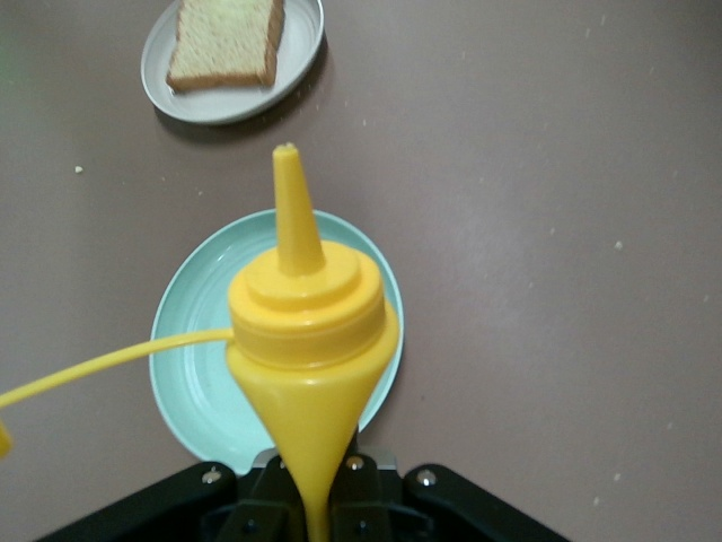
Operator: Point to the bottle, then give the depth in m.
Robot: (310, 328), 0.088 meters
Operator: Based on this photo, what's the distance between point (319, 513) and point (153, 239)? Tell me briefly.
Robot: I get 0.360 meters.
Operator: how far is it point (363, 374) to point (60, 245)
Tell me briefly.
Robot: Around 0.450 meters.
